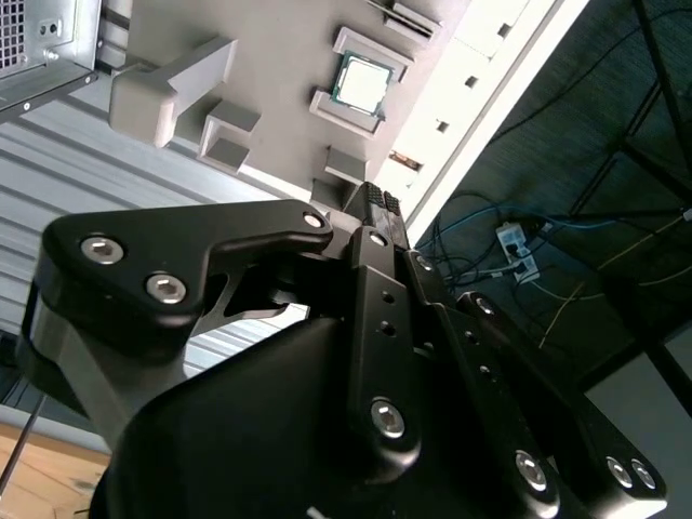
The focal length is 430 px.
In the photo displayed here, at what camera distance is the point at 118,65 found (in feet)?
1.100

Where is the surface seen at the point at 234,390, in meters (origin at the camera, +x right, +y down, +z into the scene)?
(-0.017, 0.021, 0.066)

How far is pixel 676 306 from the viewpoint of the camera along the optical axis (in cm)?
146.5

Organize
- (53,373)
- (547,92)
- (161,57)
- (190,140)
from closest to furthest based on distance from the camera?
(53,373), (161,57), (190,140), (547,92)

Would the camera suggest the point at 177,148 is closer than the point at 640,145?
Yes

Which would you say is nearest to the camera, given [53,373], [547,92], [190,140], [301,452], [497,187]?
[301,452]

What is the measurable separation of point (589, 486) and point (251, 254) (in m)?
0.085

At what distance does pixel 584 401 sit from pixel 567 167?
1.299 m

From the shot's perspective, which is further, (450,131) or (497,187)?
(497,187)

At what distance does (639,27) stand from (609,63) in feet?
0.295

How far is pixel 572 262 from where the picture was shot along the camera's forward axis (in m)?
1.375

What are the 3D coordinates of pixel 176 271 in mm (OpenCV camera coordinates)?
(-31, 3, 78)

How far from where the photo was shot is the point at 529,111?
3.762ft

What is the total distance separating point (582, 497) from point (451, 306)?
0.051 m

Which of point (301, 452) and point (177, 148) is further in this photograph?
point (177, 148)

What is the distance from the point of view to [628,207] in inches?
49.61

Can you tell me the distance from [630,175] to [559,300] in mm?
474

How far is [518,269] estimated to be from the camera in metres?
1.399

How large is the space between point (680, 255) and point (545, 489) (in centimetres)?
165.8

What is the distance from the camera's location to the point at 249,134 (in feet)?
1.033

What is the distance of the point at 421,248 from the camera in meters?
1.412

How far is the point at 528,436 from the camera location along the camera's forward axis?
0.253ft

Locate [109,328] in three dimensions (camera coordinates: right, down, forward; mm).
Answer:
(-39, 12, 71)
